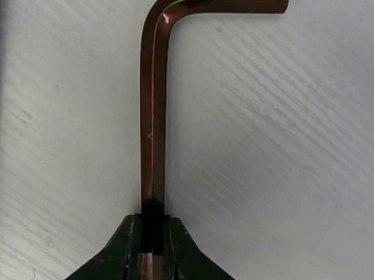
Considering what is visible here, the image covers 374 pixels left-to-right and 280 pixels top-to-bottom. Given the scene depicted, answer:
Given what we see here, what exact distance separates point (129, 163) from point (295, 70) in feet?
0.20

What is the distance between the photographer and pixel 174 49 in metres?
0.13

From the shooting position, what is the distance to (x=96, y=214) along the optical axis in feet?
0.48

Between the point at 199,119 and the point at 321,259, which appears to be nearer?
the point at 199,119

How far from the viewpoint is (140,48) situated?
0.12 meters

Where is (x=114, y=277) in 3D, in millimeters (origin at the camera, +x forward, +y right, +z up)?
(86, -16, -29)

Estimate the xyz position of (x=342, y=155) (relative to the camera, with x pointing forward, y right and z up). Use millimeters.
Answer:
(144, 52, -5)

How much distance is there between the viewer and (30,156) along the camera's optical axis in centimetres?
13.6

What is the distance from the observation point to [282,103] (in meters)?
0.14

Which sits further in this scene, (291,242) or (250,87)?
(291,242)

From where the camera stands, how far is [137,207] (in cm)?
14.7

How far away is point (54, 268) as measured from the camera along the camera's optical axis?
156 mm

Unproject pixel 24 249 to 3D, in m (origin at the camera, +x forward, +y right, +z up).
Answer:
(0.151, -0.061, -0.041)

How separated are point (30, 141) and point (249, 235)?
8.5 cm

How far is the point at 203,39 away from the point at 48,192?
0.242 ft

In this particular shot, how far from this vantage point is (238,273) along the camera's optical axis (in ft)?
0.53

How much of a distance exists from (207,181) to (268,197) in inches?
0.90

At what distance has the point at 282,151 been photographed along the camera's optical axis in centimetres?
14.2
